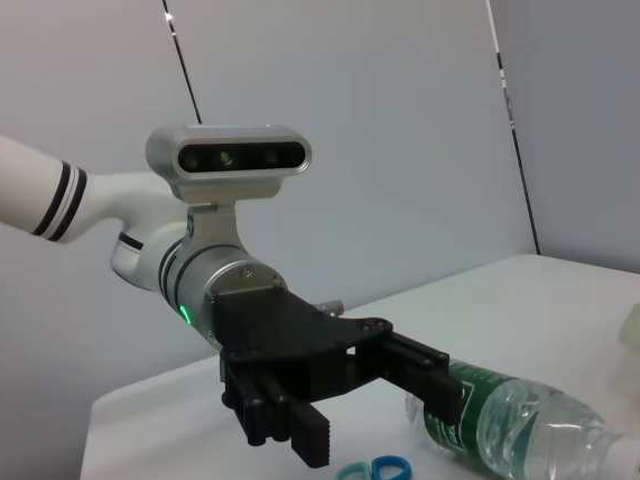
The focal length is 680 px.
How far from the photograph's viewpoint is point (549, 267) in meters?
0.858

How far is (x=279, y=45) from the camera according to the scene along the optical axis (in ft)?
2.786

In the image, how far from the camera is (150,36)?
2.678 ft

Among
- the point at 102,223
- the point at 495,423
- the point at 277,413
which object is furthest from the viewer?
the point at 102,223

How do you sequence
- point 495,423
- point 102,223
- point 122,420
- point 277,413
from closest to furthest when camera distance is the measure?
point 277,413 → point 495,423 → point 122,420 → point 102,223

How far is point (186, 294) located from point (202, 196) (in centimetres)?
5.6

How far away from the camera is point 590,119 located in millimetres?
774

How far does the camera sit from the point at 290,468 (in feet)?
1.686

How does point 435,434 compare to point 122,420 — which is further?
point 122,420

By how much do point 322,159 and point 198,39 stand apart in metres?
0.208

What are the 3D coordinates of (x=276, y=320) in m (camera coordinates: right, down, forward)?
(-0.021, 0.039, 0.332)

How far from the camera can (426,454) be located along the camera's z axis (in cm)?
48.0

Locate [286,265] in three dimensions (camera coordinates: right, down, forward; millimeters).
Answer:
(-44, 33, 892)

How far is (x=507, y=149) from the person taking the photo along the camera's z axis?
934 millimetres

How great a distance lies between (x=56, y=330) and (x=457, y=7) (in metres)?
0.649

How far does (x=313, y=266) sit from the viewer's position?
35.44 inches

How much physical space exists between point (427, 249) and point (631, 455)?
599mm

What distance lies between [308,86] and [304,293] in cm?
26.8

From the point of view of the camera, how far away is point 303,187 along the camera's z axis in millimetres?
882

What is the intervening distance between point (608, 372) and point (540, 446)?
0.185 metres

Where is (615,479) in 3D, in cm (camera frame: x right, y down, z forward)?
(15.0, 12.1, 34.1)

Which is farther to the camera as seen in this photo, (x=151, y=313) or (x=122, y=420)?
(x=151, y=313)

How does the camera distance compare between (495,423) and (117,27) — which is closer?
(495,423)
